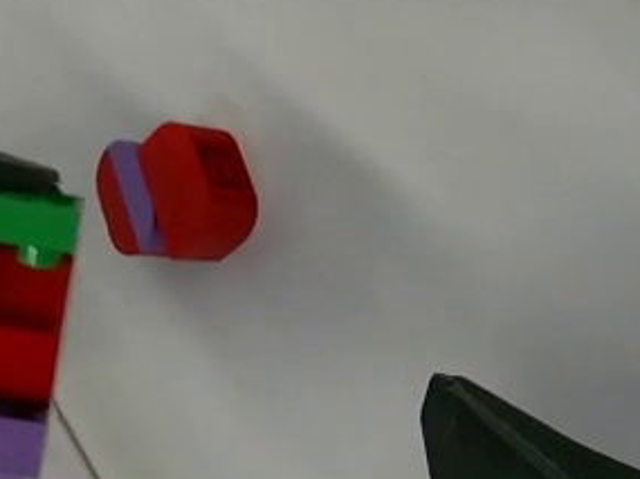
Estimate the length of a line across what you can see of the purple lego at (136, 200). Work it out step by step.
Actual size ≈ 6.1 cm
Edge pixels: (121, 142), (151, 253)
Apparent size = sqrt((151 - 121)^2 + (253 - 142)^2) = 115 px
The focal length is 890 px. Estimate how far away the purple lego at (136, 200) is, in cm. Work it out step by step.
Distance = focal length * actual size / apparent size = 890 * 6.1 / 115 = 47.2 cm
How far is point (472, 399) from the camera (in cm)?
12.8
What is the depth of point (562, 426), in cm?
30.5
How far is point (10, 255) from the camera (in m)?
0.20
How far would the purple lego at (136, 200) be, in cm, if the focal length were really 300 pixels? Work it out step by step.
Distance = focal length * actual size / apparent size = 300 * 6.1 / 115 = 15.9 cm
